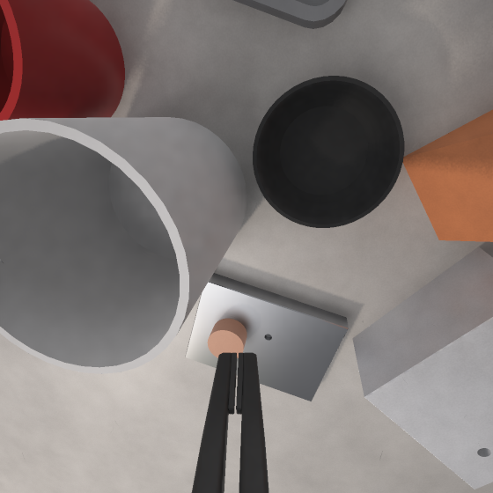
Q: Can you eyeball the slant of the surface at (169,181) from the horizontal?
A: Around 90°
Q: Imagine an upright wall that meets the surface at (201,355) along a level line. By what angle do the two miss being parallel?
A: Around 90°
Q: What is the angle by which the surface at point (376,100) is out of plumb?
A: Around 8°
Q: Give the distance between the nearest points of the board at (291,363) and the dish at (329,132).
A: Around 58 mm
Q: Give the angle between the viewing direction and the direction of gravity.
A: Around 24°
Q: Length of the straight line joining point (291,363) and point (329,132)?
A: Around 141 mm
